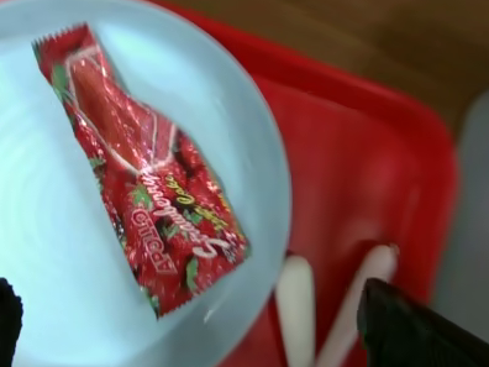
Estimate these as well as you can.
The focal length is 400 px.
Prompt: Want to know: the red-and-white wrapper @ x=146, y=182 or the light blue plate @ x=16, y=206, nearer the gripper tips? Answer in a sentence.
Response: The red-and-white wrapper is the nearer one.

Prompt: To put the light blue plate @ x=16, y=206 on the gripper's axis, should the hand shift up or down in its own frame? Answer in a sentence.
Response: It's down in the gripper's frame.

